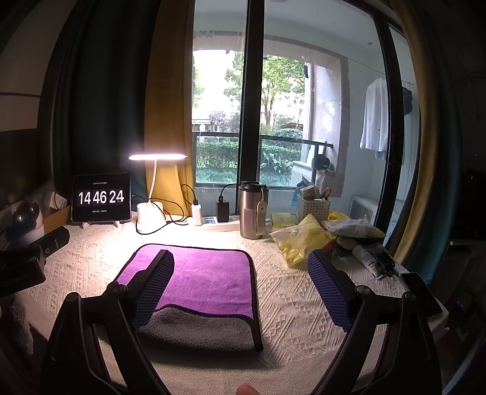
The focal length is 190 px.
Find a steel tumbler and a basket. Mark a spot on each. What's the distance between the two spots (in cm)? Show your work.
Steel tumbler: at (252, 210), depth ≈ 53.3 cm
Basket: at (313, 207), depth ≈ 57.6 cm
Offset across the image ≈ 20.2 cm
Depth offset = 57.6 - 53.3 = 4.3 cm
Total distance = sqrt(offset across the image^2 + depth offset^2) = sqrt(20.2^2 + 4.3^2) = 20.7 cm
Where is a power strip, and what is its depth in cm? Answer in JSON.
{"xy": [214, 225], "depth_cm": 59.6}
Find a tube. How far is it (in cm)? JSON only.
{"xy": [367, 258], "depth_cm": 38.8}
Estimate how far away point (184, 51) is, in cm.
44.1
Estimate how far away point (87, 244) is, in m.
0.408
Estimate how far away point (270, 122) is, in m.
2.411
